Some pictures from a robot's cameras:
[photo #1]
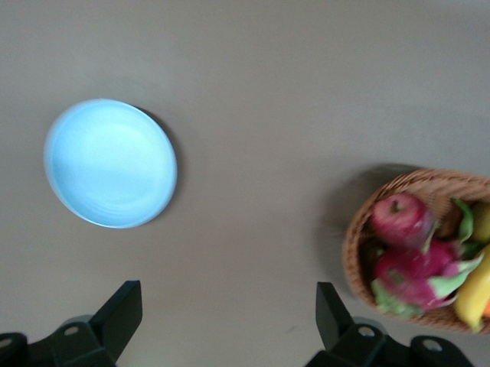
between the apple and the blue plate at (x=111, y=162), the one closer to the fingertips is the apple.
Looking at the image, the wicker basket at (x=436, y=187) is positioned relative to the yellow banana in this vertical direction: up.
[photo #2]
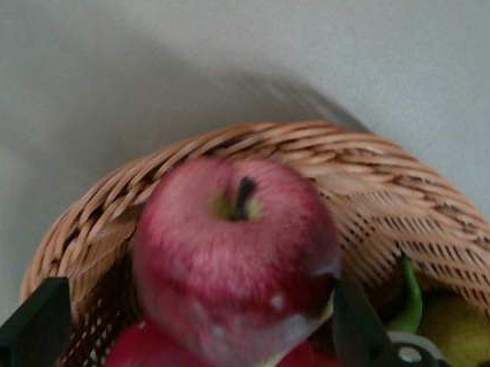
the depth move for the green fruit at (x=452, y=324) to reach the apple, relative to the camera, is closer
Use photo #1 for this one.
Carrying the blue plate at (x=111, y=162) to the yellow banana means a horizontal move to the right in the frame.
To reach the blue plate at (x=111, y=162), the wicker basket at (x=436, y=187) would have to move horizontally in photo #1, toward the left.
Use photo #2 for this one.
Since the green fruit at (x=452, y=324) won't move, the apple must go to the right in the image to meet it.
